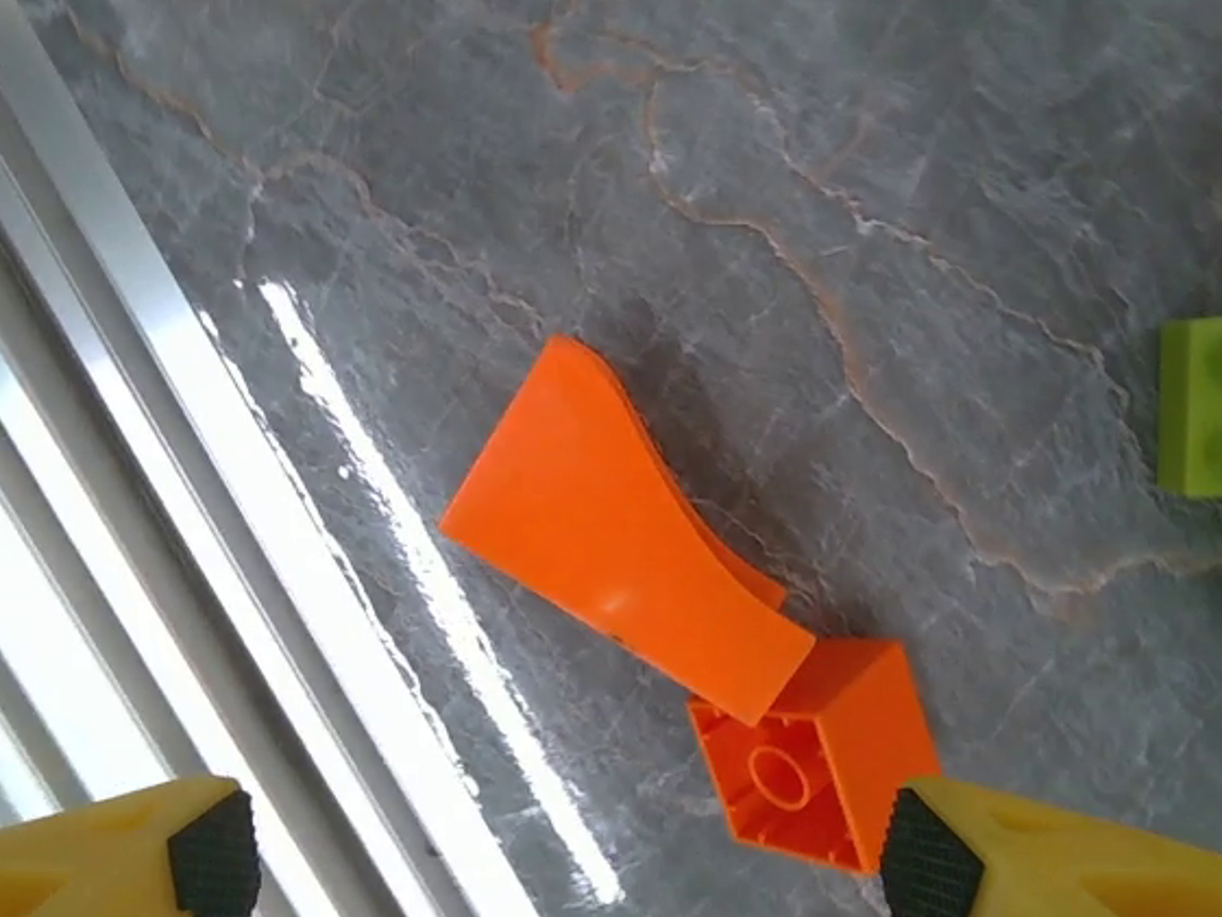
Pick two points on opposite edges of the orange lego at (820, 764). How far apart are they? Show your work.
Real size ≈ 4.1 cm
Edge pixels: (722, 800), (925, 728)
Size in pixels = √((925 - 722)² + (800 - 728)²) = 215 px
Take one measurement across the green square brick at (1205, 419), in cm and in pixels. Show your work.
Real size ≈ 3.1 cm
Edge pixels: (1205, 319), (1205, 495)
Size in pixels = 495 - 319 = 176 px
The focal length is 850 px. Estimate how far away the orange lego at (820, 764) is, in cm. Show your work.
Depth = focal length × real size / size in pixels = 850 × 4.1 / 215 = 16.2 cm
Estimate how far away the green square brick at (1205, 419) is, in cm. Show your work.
Depth = focal length × real size / size in pixels = 850 × 3.1 / 176 = 15.0 cm
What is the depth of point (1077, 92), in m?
0.150
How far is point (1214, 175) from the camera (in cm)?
15.0
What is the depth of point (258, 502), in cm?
17.8
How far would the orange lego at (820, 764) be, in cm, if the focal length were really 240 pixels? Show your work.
Depth = focal length × real size / size in pixels = 240 × 4.1 / 215 = 4.6 cm
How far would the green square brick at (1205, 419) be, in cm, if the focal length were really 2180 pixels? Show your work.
Depth = focal length × real size / size in pixels = 2180 × 3.1 / 176 = 38.4 cm
